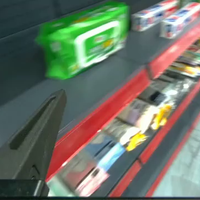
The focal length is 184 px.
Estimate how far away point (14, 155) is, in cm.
7.9
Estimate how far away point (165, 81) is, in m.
0.950
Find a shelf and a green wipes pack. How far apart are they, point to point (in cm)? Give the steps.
Shelf: at (84, 89), depth ≈ 35.7 cm
Green wipes pack: at (84, 38), depth ≈ 35.0 cm
Difference in the image plane ≈ 9.5 cm
Depth difference = 35.7 - 35.0 = 0.7 cm
Total distance = √(difference in the image plane² + depth difference²) = √(9.5² + 0.7²) = 9.5 cm
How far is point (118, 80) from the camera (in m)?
0.366
